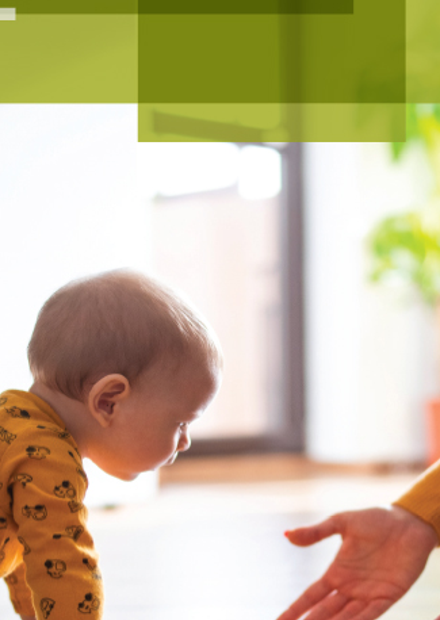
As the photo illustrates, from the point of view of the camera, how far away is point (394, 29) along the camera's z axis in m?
3.99

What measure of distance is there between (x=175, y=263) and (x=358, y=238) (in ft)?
1.94

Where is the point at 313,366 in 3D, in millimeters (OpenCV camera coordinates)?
(302, 183, 4244)

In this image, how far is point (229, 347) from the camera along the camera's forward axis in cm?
437

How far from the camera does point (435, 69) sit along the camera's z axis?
3814mm

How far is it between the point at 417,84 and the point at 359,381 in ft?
3.07

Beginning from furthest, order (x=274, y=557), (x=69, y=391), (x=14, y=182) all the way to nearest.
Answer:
(x=14, y=182) > (x=274, y=557) > (x=69, y=391)

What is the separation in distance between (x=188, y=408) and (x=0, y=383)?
1798 millimetres

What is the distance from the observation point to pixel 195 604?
57.7 inches

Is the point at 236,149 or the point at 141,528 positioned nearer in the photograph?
the point at 141,528

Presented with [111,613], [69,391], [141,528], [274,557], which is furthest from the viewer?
[141,528]

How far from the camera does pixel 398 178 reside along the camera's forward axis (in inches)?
163

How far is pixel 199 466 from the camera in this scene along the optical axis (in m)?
3.92

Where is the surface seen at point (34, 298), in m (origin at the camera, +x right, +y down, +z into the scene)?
(-0.41, -0.03, 2.89)

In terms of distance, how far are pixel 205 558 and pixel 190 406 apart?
2.95ft

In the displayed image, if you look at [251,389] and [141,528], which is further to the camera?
[251,389]

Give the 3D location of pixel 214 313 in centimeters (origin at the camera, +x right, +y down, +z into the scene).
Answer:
(-2, 1, 432)

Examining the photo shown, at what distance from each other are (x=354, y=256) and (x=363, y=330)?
237mm

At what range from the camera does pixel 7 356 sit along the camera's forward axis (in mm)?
2804

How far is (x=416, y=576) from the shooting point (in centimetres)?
109

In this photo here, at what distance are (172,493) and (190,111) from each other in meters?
1.25

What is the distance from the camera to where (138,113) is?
3.50 meters

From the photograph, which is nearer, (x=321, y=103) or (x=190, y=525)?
(x=190, y=525)
